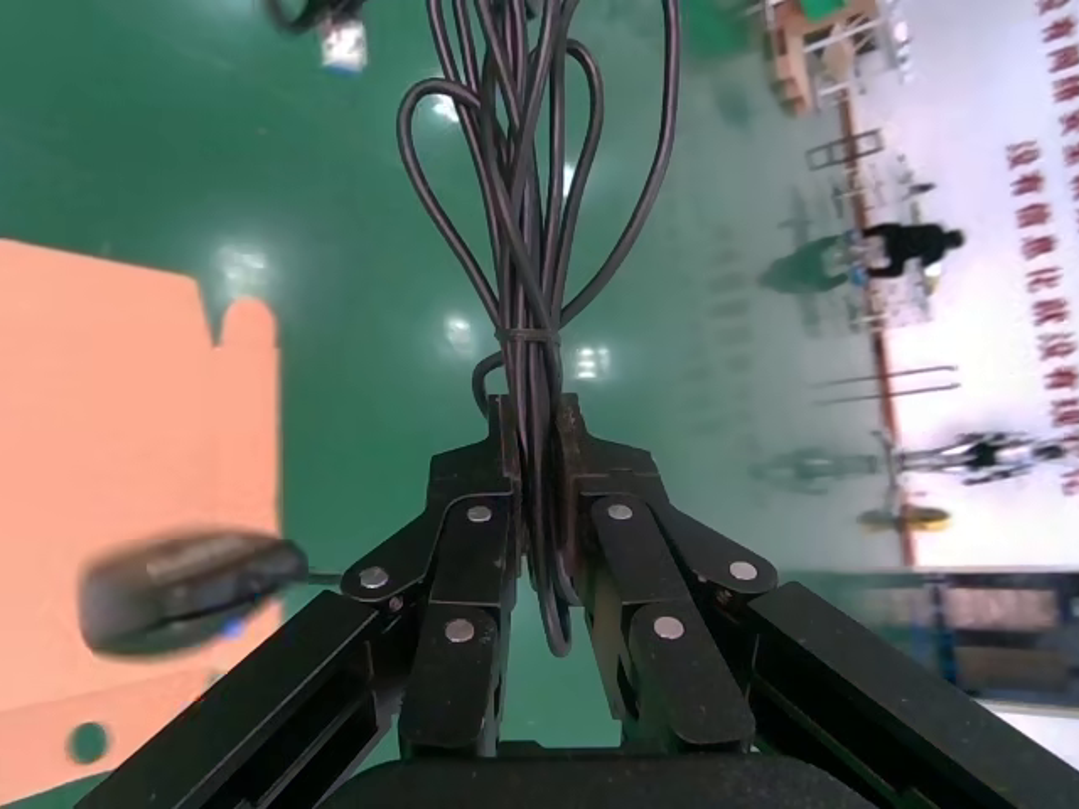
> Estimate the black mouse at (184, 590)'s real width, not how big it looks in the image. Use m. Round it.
Probably around 0.08 m.
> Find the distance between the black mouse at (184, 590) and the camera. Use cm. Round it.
About 53 cm.
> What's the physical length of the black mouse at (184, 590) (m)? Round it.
0.18 m end to end.
